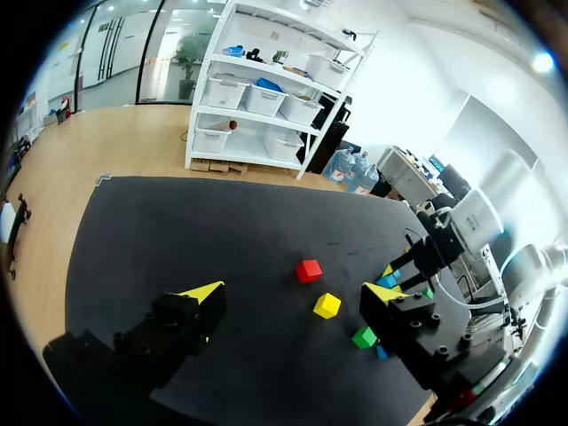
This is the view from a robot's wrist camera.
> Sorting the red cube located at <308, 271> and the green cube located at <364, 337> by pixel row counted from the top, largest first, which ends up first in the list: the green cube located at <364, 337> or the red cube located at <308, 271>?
the green cube
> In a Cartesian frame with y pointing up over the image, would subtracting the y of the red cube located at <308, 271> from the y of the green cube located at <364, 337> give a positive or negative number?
negative
